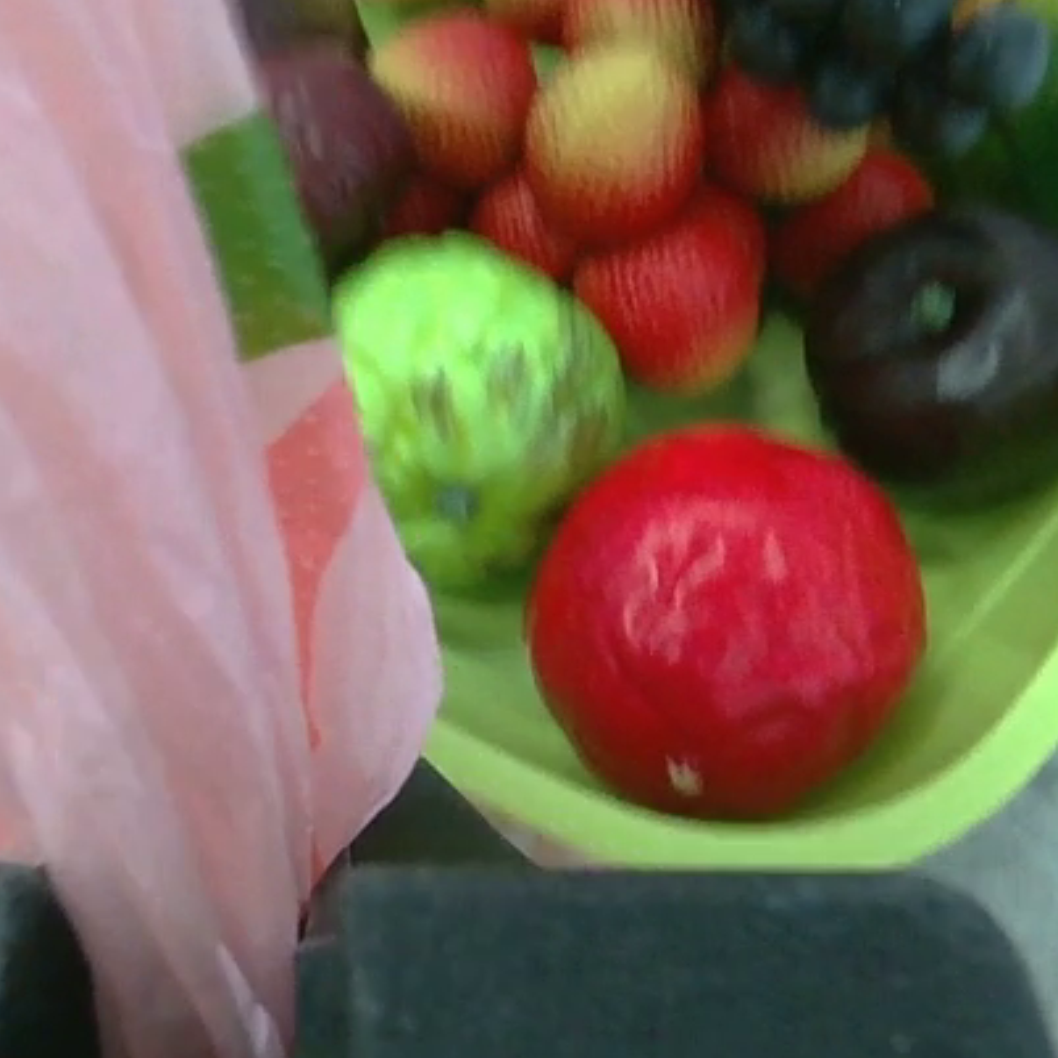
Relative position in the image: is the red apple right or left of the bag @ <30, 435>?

Right.

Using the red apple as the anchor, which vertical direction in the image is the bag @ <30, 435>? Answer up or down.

Up.

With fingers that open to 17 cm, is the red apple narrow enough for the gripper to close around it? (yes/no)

Yes.

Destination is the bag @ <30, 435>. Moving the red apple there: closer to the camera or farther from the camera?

Closer.

